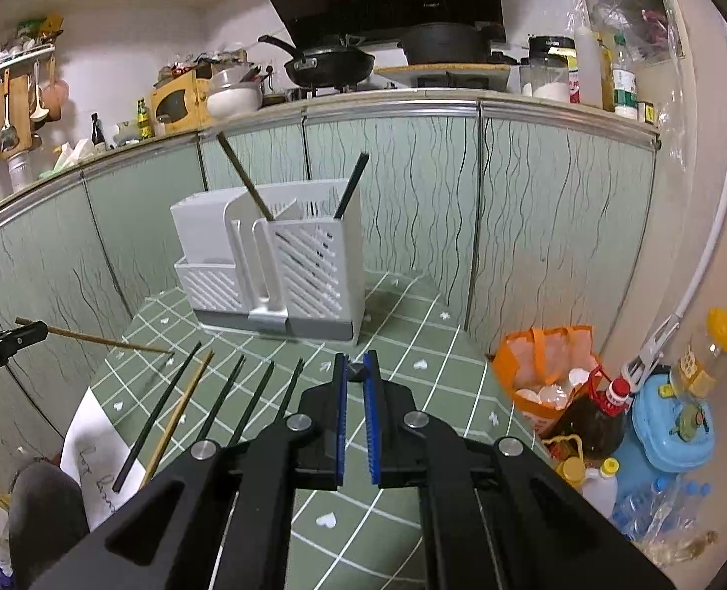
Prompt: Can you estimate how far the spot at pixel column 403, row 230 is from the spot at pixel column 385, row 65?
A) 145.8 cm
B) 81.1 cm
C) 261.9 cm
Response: B

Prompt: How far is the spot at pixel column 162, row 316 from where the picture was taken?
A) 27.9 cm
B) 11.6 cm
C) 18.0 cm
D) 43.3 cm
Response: D

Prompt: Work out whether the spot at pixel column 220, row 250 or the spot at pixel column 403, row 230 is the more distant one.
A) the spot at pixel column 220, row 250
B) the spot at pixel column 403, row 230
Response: B

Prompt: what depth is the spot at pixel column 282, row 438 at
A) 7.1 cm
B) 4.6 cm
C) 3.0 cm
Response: A

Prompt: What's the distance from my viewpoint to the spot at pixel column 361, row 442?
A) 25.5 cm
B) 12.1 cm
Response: A

